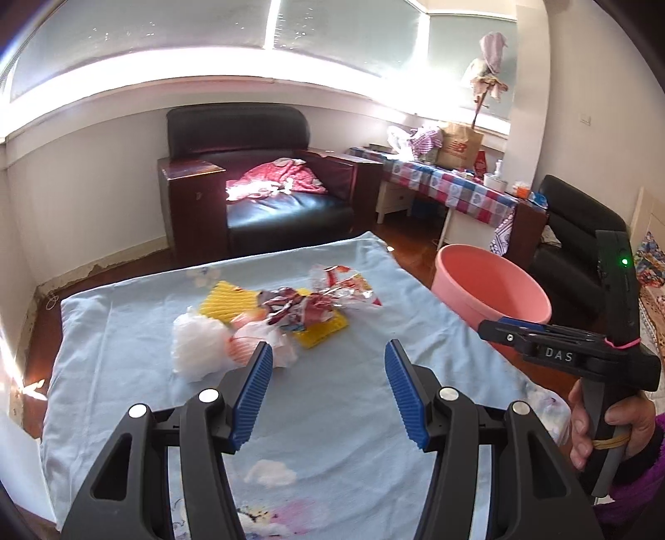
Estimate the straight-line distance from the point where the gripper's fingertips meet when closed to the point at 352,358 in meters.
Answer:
0.140

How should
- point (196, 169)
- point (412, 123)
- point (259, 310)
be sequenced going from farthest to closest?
point (412, 123)
point (196, 169)
point (259, 310)

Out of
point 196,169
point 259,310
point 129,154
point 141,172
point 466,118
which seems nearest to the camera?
point 259,310

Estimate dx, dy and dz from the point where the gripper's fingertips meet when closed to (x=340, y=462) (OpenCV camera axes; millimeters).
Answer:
(8, 108, 37)

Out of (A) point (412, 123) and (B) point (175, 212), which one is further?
(A) point (412, 123)

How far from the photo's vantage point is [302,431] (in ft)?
0.617

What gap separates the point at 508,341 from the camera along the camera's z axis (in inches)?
6.84

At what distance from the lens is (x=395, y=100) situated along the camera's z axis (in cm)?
177.4

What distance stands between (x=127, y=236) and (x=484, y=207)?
206.6 centimetres

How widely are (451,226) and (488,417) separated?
167.5 centimetres

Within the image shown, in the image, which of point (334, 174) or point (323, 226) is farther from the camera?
point (334, 174)

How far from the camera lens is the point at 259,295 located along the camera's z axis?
0.827ft

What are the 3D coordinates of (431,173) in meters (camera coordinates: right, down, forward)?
(0.637, -0.689, 1.439)

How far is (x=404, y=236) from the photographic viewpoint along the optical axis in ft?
5.851

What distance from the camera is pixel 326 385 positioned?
231mm

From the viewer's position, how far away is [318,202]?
1064 millimetres

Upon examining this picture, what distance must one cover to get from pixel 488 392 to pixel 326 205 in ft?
3.149

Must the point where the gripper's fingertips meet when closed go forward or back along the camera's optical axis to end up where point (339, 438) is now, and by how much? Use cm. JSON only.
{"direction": "forward", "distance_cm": 5.5}

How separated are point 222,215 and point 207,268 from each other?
1.597 ft

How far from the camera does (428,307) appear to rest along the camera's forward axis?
33.5 cm

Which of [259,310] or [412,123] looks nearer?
[259,310]

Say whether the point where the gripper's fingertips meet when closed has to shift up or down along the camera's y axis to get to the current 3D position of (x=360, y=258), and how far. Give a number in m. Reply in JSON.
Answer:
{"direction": "up", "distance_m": 0.073}

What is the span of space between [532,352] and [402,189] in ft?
6.553

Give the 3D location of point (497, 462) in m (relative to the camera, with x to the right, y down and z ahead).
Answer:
(0.053, 0.057, 0.053)

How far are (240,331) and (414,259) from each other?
4.668 ft

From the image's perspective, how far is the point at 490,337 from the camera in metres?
0.196

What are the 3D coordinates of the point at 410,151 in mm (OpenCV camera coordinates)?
(590, -966, 1653)
